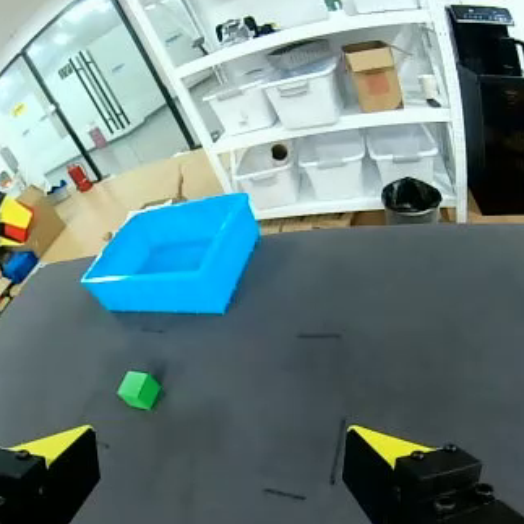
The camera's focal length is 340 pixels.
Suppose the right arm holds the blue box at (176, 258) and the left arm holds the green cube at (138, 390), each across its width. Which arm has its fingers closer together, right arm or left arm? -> left arm
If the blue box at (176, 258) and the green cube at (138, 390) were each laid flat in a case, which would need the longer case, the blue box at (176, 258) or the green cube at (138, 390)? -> the blue box
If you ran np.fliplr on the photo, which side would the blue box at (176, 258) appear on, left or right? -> right
